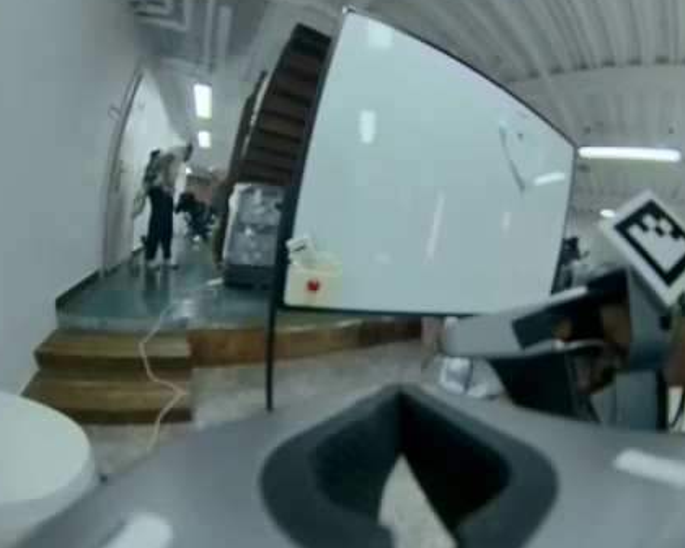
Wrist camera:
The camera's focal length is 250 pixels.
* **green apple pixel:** Green apple not visible
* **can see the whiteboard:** Yes
